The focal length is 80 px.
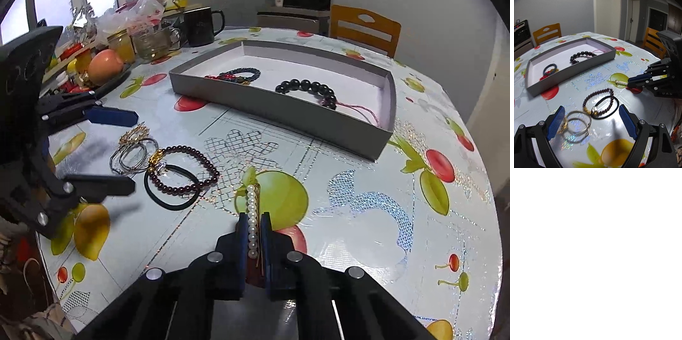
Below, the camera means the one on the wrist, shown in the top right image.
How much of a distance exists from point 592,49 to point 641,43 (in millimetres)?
3786

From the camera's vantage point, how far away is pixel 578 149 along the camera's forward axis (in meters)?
0.094

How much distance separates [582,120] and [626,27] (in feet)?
9.467

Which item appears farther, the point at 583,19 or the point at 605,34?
the point at 605,34

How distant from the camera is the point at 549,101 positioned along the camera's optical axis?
15.2cm

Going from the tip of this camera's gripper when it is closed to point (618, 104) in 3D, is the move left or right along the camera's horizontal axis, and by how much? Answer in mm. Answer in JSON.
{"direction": "right", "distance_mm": 52}

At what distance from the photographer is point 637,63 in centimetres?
26.2

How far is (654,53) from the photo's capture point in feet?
7.663

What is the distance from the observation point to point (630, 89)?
0.180 metres

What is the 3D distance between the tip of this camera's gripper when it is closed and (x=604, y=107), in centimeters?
3.1

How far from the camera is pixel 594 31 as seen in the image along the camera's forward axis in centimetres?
151.2

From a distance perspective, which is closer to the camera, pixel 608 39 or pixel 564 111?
pixel 564 111

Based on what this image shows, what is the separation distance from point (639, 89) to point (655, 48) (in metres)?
1.128

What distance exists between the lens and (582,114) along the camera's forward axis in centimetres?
13.7

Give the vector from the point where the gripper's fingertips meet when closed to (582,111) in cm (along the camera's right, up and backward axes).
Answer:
(-2.0, -1.4, -1.3)

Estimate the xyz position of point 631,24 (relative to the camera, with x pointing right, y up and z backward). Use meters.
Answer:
(1.426, 2.425, -2.378)

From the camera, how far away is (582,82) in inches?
7.57

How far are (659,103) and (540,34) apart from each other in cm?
132.1

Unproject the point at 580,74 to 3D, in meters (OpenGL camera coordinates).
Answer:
(-0.047, 0.028, -0.214)

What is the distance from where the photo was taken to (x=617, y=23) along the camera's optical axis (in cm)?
175.1

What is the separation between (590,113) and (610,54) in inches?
7.41

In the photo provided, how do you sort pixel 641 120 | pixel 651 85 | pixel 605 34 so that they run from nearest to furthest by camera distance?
pixel 641 120, pixel 651 85, pixel 605 34

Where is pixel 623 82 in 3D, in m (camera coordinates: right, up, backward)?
(0.063, 0.004, -0.190)

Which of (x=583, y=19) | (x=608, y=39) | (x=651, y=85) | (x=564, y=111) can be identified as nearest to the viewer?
(x=564, y=111)

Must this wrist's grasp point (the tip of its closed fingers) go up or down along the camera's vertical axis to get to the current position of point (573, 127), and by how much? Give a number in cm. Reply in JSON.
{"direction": "down", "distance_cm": 3.9}

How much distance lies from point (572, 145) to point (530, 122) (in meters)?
0.106

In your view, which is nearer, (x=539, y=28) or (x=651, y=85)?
(x=651, y=85)
